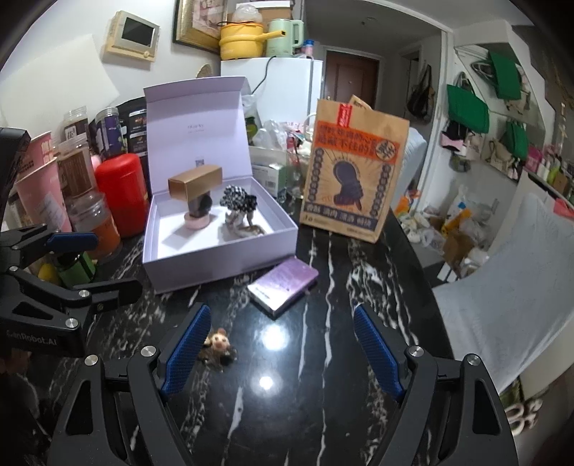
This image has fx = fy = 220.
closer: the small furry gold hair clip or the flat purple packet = The small furry gold hair clip
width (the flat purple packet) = 5.5cm
